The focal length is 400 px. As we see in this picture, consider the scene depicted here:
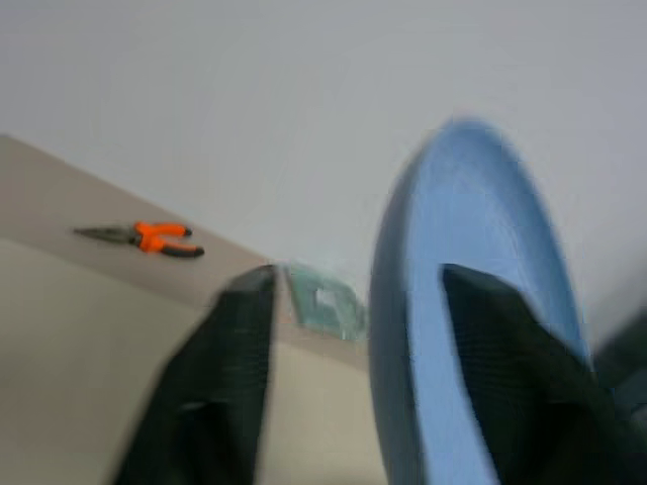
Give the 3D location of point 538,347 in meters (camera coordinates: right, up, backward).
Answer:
(0.036, -0.018, -0.067)

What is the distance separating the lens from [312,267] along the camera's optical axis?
0.701 m

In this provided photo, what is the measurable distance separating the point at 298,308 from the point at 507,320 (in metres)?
0.523

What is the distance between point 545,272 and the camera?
0.800 ft

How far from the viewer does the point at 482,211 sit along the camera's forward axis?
0.223 meters

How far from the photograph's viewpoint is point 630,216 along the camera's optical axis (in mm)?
839

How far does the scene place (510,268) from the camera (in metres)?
0.239

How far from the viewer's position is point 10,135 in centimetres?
48.5

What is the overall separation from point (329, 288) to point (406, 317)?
569mm

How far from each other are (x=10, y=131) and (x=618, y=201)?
3.443 feet

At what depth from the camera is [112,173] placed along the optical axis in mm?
533

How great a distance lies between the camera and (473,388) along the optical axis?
82mm

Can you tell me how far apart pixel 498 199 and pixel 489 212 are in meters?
0.011

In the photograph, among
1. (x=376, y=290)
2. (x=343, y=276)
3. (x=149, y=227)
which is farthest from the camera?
(x=343, y=276)

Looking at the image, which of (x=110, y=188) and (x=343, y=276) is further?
(x=343, y=276)

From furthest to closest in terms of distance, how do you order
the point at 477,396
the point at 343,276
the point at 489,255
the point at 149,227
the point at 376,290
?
1. the point at 343,276
2. the point at 149,227
3. the point at 489,255
4. the point at 376,290
5. the point at 477,396

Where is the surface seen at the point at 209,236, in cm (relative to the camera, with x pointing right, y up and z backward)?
(-17.3, 1.0, -60.4)

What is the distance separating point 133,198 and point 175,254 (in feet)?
0.388

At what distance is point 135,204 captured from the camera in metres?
0.542

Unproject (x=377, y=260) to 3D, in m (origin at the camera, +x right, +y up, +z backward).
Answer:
(0.016, -0.005, -0.116)

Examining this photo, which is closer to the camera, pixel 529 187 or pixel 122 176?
pixel 529 187

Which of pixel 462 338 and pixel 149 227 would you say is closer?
pixel 462 338

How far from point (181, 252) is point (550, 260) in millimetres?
416
